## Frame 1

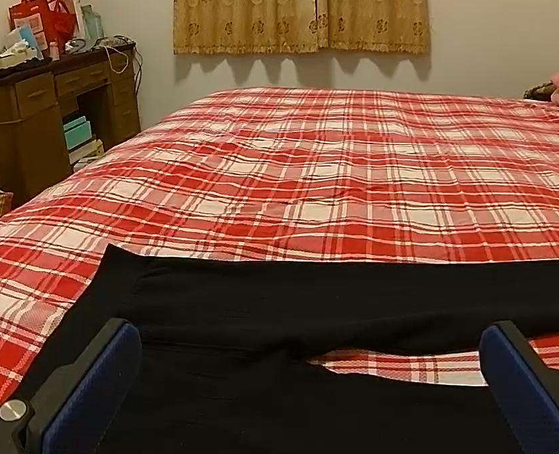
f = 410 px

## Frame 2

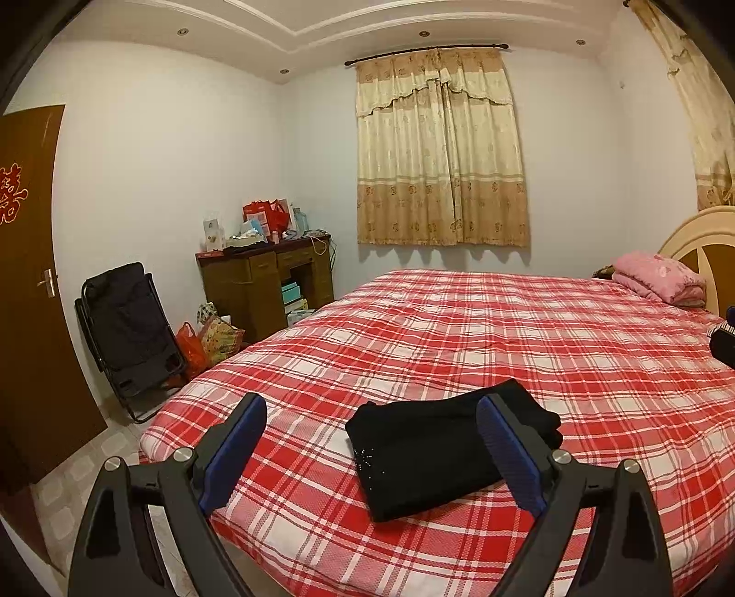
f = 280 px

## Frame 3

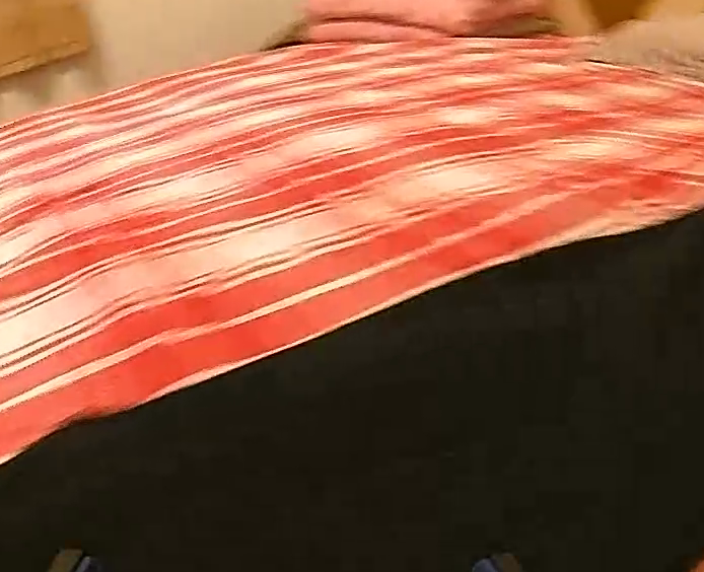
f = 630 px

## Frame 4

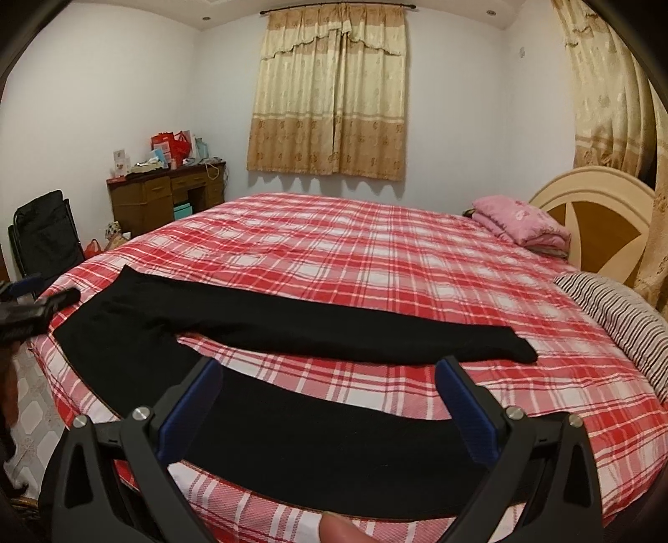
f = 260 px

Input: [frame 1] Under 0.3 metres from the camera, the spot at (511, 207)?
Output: No
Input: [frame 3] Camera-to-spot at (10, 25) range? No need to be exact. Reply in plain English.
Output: The estimated depth of the spot at (10, 25) from the camera is 1.8 metres.
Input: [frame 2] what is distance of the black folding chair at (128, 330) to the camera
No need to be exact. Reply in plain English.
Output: The black folding chair at (128, 330) has a depth from the camera of 1.2 metres.
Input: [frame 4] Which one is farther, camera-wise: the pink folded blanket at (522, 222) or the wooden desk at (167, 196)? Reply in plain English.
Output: Of the pink folded blanket at (522, 222) and the wooden desk at (167, 196), the one sitting further away is the wooden desk.
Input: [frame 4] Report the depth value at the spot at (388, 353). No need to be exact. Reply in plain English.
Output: The picture puts the spot at (388, 353) at a depth of 0.3 metres.
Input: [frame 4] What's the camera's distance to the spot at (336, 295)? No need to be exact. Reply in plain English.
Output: The estimated depth of the spot at (336, 295) from the camera is 0.5 metres.
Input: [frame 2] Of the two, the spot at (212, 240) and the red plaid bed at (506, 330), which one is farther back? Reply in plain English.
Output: Measured from the camera, the farther of the spot at (212, 240) and the red plaid bed at (506, 330) is the spot at (212, 240).
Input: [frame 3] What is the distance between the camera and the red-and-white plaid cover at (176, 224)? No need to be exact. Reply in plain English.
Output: The distance between the lens and the red-and-white plaid cover at (176, 224) is 0.4 metres.
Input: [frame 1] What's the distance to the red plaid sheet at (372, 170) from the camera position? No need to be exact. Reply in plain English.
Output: The depth at the red plaid sheet at (372, 170) is 0.8 metres.
